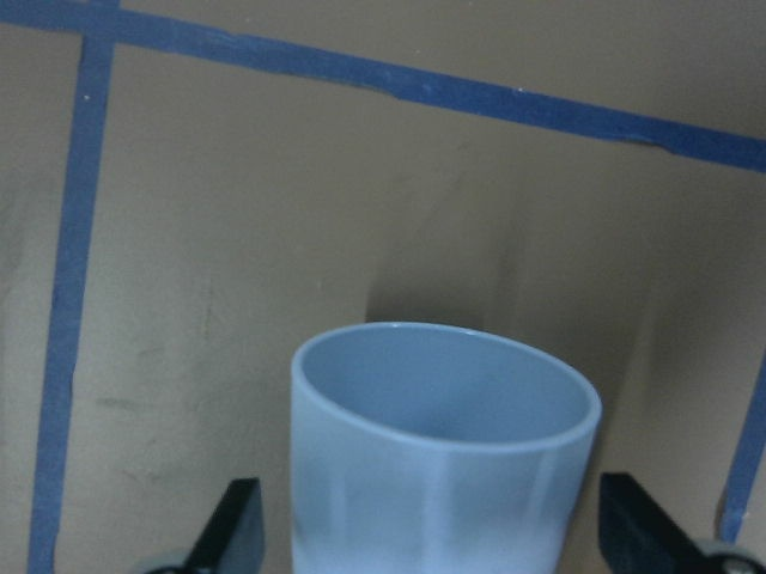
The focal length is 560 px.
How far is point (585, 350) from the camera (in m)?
0.187
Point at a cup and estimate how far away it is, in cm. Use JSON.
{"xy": [487, 477], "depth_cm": 11.5}
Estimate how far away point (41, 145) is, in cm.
17.3
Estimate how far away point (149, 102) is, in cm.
17.1
